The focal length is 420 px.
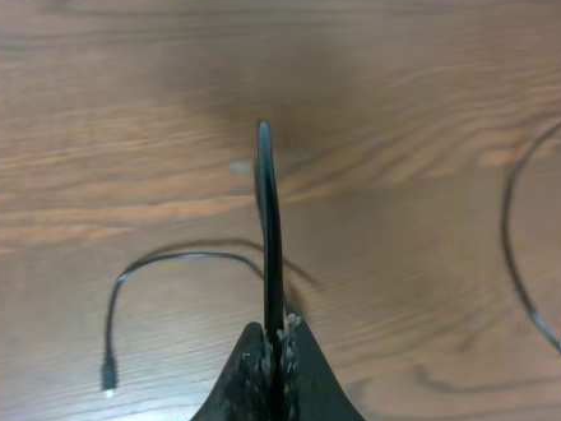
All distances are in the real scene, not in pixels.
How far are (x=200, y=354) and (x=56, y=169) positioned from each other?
0.722 ft

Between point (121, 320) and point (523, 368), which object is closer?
point (121, 320)

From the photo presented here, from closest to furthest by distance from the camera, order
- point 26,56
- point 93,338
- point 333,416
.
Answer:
point 333,416 < point 93,338 < point 26,56

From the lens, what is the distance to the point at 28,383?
344mm

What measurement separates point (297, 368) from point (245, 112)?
0.382 meters

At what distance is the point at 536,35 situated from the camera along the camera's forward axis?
1.691 ft

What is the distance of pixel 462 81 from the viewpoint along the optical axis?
1.583 ft

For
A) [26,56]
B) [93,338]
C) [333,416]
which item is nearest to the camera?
[333,416]

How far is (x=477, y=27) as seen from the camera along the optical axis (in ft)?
1.647

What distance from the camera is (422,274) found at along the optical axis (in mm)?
425

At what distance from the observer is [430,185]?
0.447m

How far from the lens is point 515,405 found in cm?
41.4

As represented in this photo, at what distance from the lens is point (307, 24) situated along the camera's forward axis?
463 mm

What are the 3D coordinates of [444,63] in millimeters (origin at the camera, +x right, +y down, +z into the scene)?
(189, -170, 483)

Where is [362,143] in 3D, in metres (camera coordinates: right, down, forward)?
(0.087, -0.071, 0.444)

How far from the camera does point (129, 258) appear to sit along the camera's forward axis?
37.9 cm

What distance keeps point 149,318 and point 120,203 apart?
4.37 inches

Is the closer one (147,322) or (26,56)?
(147,322)

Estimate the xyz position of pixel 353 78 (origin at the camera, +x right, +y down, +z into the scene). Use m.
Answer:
(0.080, -0.145, 0.459)

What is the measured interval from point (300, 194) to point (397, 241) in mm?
111

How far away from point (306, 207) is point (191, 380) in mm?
195

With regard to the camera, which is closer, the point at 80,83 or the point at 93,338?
the point at 93,338

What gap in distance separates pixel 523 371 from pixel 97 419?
0.410 metres
